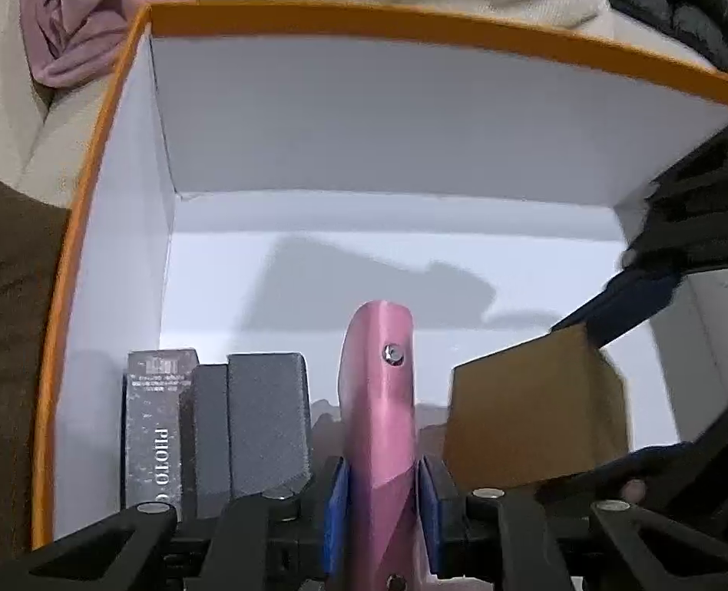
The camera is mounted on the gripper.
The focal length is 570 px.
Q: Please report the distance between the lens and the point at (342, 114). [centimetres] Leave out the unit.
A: 23.7
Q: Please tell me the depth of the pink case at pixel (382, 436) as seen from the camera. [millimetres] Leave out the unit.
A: 135
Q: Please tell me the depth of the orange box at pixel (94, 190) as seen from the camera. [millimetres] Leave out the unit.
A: 155
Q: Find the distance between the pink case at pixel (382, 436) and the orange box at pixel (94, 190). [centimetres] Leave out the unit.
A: 10.9
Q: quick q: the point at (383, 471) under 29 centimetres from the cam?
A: yes
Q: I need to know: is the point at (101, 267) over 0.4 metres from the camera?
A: no
